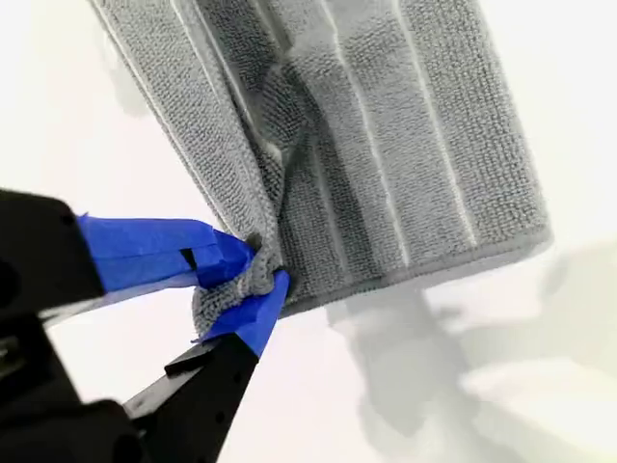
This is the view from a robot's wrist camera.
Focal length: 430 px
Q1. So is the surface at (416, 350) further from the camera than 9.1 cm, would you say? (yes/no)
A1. Yes.

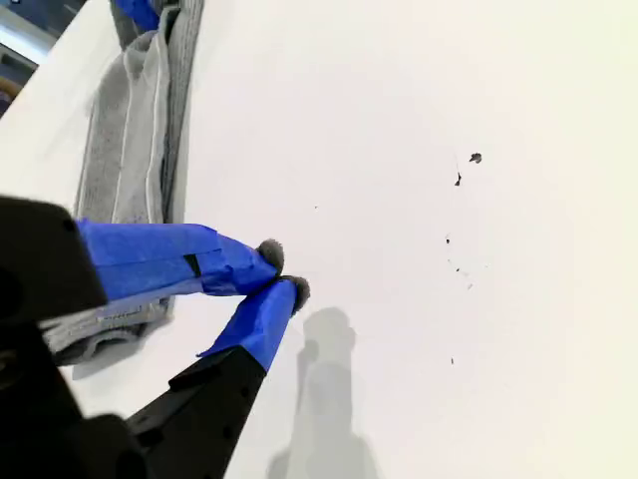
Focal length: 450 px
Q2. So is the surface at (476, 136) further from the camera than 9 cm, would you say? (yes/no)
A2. Yes.

